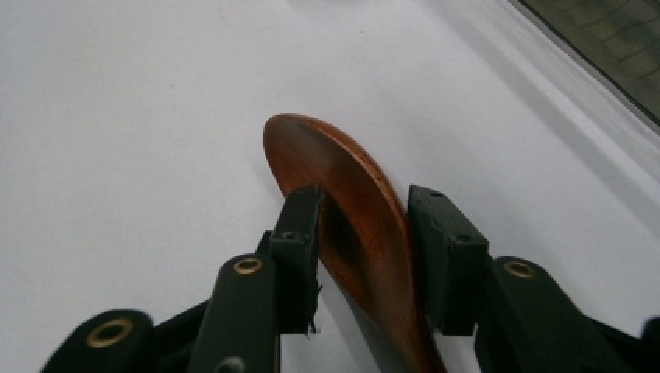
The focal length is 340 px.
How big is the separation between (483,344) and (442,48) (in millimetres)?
117

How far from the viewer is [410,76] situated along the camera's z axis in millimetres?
136

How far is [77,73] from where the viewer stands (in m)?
0.149

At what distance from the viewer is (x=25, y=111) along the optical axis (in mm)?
142

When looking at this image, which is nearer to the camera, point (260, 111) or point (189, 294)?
point (189, 294)

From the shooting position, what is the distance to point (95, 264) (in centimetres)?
11.3

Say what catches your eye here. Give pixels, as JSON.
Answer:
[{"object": "brown wooden spoon", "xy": [351, 210]}]

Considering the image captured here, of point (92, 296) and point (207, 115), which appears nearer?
point (92, 296)

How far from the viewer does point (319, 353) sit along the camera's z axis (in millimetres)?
98

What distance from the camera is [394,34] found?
5.71 inches

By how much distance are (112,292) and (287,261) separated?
3.03 inches

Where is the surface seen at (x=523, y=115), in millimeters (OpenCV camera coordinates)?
(72, -27, 126)

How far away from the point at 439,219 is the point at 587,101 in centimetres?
9.9

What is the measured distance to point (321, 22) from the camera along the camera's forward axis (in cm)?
15.1

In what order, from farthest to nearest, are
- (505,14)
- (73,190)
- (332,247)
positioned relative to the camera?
(505,14), (73,190), (332,247)

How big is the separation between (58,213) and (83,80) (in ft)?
0.206

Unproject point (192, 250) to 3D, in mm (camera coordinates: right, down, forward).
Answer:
(-46, 21, 113)

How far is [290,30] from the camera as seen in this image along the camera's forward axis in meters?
0.150
